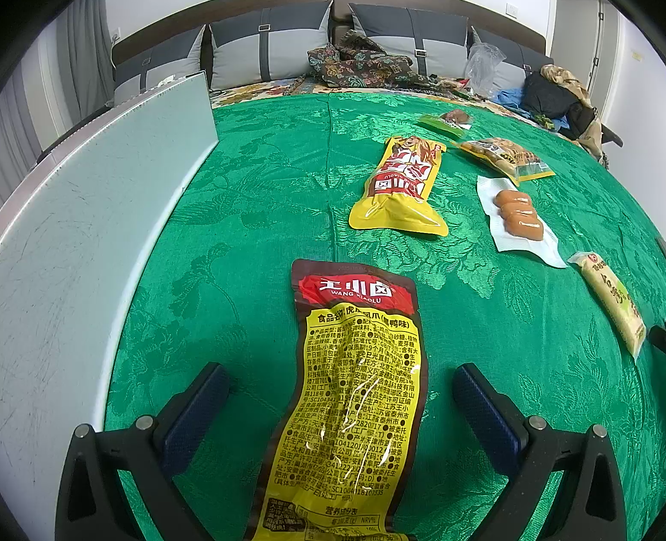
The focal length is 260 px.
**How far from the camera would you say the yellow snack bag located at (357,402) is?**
0.089 m, roughly.

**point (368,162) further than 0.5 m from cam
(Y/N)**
N.

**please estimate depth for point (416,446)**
Looks like 0.087 m.

